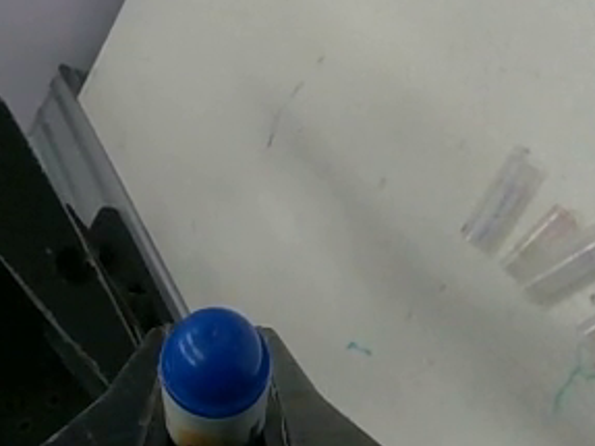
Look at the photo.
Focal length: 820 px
### Which is farther from the spot the photo was taken from, the spot at pixel 280,50 or the spot at pixel 23,44?
The spot at pixel 23,44.

### If I'm looking through this camera, how far away is the spot at pixel 334,235?
41.7 centimeters.

### Please compare the spot at pixel 224,48 and the spot at pixel 372,337 and say which is nearer to the camera.
The spot at pixel 372,337.

### Find the real distance, not the image one, between the spot at pixel 305,229 and the spot at pixel 305,144.
4.9 centimeters.

### Is the spot at pixel 305,229 less than 90 centimeters away from where the picture was taken? True or false?
True.

### Camera-to-spot at pixel 305,144 range?
44.9 centimeters.

